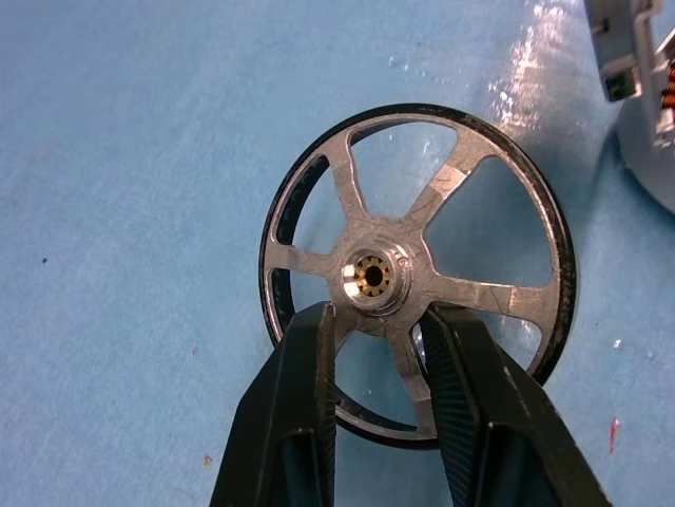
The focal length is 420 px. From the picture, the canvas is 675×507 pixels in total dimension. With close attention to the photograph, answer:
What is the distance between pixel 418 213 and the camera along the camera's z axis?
0.097 meters

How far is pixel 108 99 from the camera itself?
0.694 ft

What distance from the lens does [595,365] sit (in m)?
0.146

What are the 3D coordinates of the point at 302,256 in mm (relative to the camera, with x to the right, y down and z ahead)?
(-10, 0, 108)

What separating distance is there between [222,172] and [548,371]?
0.507ft

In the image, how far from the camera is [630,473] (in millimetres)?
135

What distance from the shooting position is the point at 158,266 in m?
0.179

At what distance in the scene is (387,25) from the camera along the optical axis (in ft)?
0.675

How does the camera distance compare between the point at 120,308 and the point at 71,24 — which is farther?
the point at 71,24

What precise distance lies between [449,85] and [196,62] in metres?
0.128

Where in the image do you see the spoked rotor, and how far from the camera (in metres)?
(417, 275), 0.094 metres

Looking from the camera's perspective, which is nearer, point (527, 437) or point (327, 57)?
point (527, 437)

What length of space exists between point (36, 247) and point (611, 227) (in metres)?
0.247

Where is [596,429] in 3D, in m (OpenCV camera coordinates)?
(0.088, 0.059, 0.140)

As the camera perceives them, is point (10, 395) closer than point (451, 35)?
Yes

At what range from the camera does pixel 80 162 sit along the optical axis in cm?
20.2

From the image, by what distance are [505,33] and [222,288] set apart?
177 millimetres

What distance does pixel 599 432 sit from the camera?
0.459 ft
